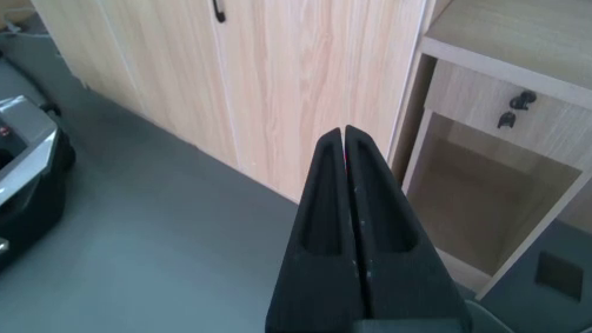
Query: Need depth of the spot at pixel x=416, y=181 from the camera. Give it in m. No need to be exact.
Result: approximately 0.93m
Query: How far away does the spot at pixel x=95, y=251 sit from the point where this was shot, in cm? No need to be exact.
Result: approximately 110cm
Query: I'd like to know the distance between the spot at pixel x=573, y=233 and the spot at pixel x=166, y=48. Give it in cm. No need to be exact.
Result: approximately 130cm
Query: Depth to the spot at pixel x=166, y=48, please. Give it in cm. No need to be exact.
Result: approximately 96cm
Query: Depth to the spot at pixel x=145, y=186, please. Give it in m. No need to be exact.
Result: approximately 1.23m
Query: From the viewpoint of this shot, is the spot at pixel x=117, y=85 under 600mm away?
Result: no
